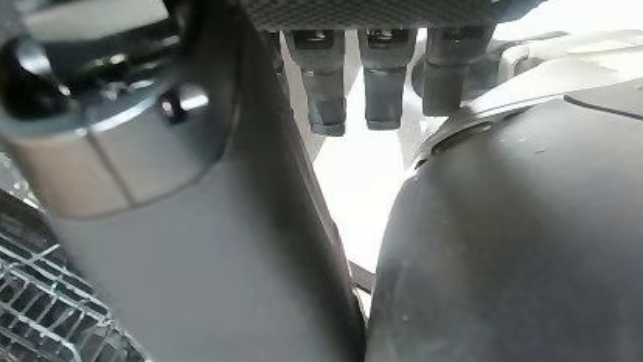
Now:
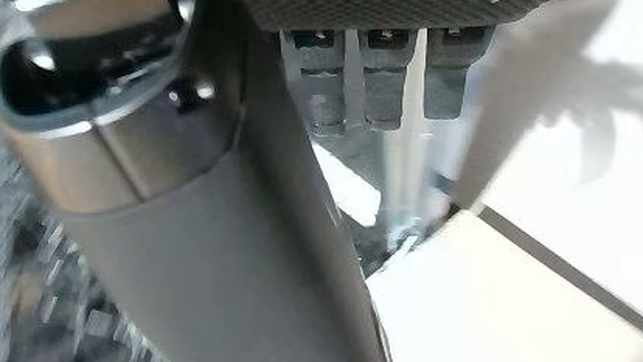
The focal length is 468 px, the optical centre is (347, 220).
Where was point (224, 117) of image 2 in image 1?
on the gripper
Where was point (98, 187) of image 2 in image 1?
on the gripper
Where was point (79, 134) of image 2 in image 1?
on the gripper
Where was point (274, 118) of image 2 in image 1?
on the gripper
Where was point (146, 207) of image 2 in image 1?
on the gripper
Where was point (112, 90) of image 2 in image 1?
on the gripper
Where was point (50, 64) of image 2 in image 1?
on the gripper
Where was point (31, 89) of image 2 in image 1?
on the gripper
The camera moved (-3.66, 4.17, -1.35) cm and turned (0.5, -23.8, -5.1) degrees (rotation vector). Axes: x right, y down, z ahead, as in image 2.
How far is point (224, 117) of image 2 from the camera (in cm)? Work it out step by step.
In image 1: it moves with the camera, so can't triangulate
Depth by eye ≈ 5.0 cm
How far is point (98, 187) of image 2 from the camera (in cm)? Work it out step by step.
In image 1: it moves with the camera, so can't triangulate
Depth by eye ≈ 5.0 cm
